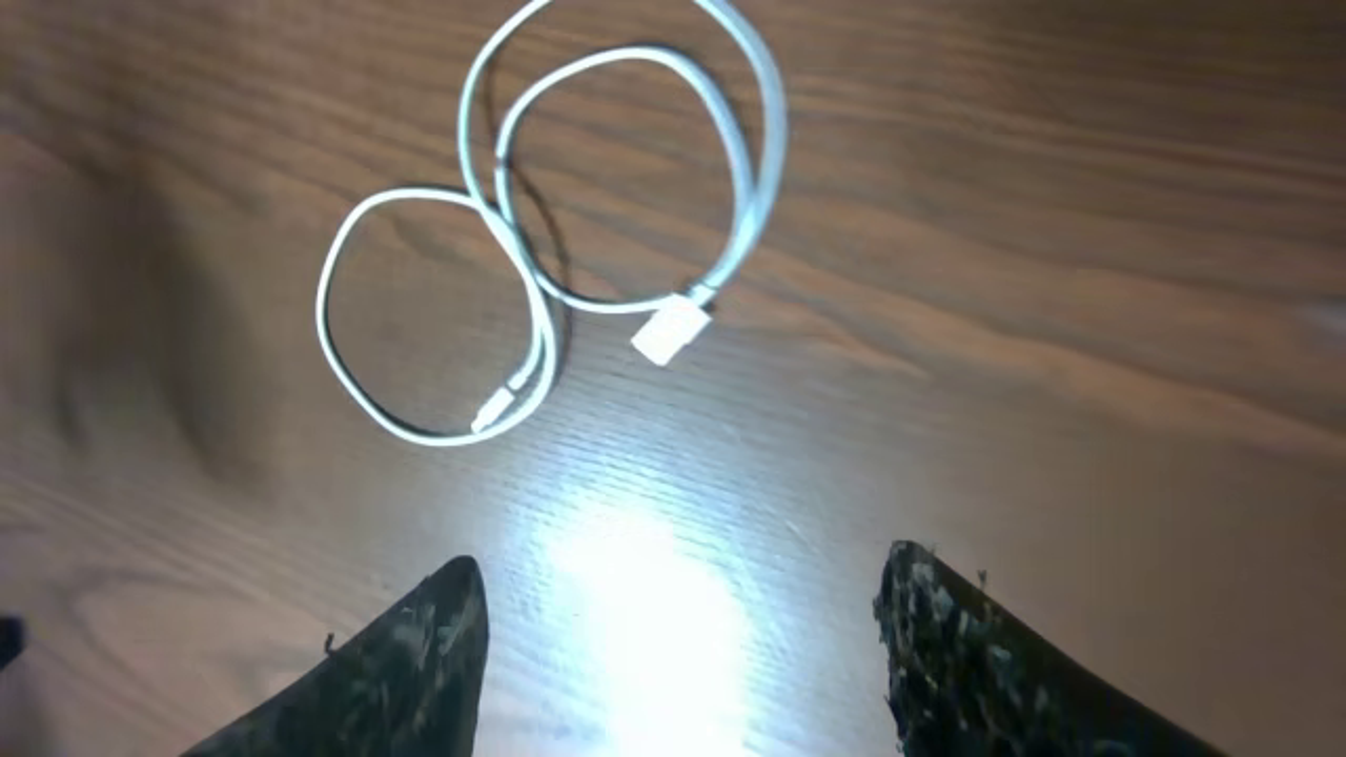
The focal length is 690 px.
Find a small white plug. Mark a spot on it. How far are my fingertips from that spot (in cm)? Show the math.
Where the fingertips would meet: at (665, 626), depth ≈ 9.5 cm
Small white plug: at (680, 318), depth ≈ 25.0 cm
Forward = object depth − fingertip depth = 25.0 − 9.5 = 15.5 cm
Right of the fingertips ≈ 0.5 cm
Down from the fingertips ≈ -5.6 cm
Straight-line distance = √(forward² + right² + down²) = √(15.5² + 0.5² + (-5.6)²) = 16.5 cm
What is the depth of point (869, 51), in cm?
22.1
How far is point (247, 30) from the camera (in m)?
0.273
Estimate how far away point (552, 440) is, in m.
0.270
